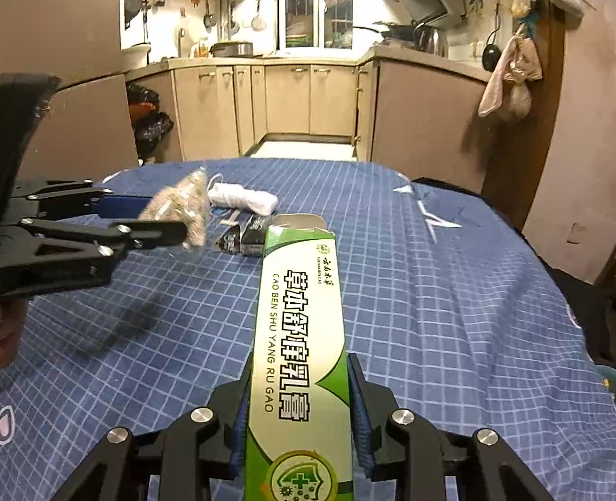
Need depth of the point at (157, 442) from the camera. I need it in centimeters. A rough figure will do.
Around 6 cm.
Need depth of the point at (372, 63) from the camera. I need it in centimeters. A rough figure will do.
Around 92 cm.
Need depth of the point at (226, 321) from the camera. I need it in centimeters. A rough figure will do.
Around 20 cm.
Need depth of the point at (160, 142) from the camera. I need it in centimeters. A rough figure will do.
Around 113 cm.
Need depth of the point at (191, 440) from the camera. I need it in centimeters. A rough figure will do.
Around 6 cm.
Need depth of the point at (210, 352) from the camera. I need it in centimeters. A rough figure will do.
Around 18 cm.
